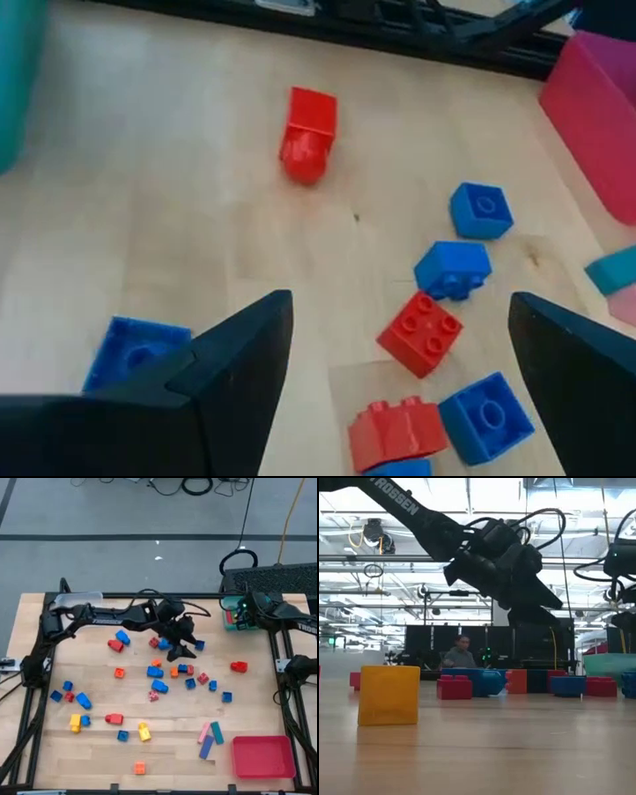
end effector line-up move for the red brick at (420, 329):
0.019 metres to the right; 0.062 metres down
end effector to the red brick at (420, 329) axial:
0.095 metres
